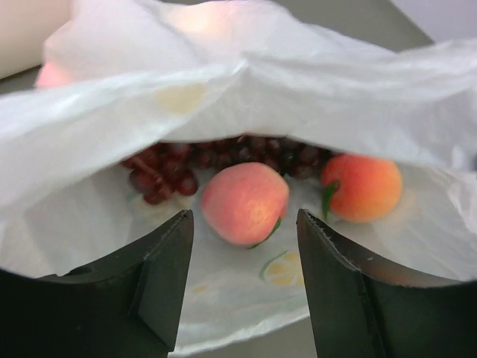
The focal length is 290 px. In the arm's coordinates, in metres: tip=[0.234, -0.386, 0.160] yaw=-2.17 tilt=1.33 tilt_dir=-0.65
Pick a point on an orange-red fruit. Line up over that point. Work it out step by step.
Orange-red fruit: at (361, 186)
Spot straight below the gripper: (215, 264)
Error right in the picture ≈ 0.125 m
Error up in the picture ≈ 0.063 m
Picture right, in the arm's axes = (cos(yaw), sin(yaw)) = (cos(-2.17), sin(-2.17)) = (-0.564, -0.826)
Picture up, in the arm's axes = (-sin(yaw), cos(yaw)) = (0.826, -0.564)
Move = error right × picture right + error up × picture up = 0.125 × (-0.564, -0.826) + 0.063 × (0.826, -0.564) = (-0.018, -0.139) m
Target = tip + move = (0.234, -0.386) + (-0.018, -0.139) = (0.216, -0.525) m
Distance to move = √((-0.018)² + (-0.139)²) = 0.140 m
Lined up to begin with (within 0.02 m)? 0.140 ≥ 0.02, so no
